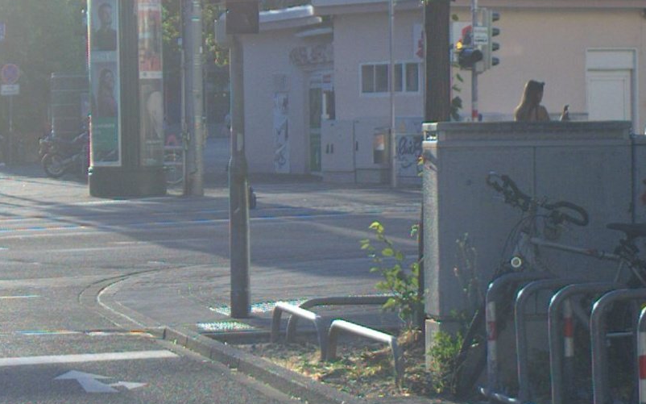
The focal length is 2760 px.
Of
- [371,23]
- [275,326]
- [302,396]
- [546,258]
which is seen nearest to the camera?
[546,258]

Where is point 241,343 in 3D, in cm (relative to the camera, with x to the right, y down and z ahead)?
(-58, 99, 1947)

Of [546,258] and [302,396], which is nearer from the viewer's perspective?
[546,258]

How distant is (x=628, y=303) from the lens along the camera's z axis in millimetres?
13086

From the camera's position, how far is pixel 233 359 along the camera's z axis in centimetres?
1908

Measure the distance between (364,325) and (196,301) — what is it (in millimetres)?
3928

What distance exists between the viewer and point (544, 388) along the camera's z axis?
607 inches

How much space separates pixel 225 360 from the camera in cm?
1877

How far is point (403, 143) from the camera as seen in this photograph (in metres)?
54.0

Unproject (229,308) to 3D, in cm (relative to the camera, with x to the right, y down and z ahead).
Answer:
(-78, 89, 2330)

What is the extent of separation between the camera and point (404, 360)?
55.5 feet

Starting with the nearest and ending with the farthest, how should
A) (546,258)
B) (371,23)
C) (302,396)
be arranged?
(546,258) → (302,396) → (371,23)

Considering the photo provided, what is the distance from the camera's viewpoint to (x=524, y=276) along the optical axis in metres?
15.0

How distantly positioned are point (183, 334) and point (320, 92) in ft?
153

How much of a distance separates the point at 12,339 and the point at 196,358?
2.82m

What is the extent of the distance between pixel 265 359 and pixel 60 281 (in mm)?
9233

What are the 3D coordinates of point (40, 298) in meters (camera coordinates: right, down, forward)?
(-2.59, 0.88, 25.28)

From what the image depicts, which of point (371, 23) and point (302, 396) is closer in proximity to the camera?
point (302, 396)

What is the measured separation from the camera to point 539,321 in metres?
13.9

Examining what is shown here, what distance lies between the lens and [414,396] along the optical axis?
51.5ft

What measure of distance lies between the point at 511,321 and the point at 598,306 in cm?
88

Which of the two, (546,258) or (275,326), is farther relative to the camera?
(275,326)

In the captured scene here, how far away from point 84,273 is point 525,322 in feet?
47.3
